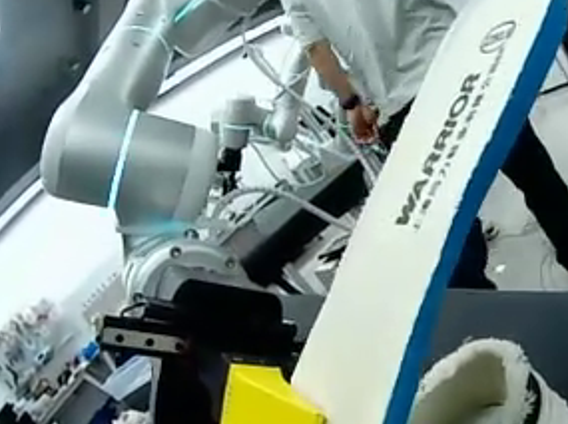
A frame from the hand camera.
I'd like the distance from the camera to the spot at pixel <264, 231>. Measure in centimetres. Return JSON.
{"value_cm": 132.4}
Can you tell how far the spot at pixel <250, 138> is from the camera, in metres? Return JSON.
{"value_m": 1.510}
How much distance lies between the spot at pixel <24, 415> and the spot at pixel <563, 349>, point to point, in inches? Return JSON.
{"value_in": 143.8}
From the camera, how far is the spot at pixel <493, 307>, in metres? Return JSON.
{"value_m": 0.241}
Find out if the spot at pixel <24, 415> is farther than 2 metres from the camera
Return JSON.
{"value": true}
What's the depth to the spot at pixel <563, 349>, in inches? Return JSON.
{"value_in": 6.6}
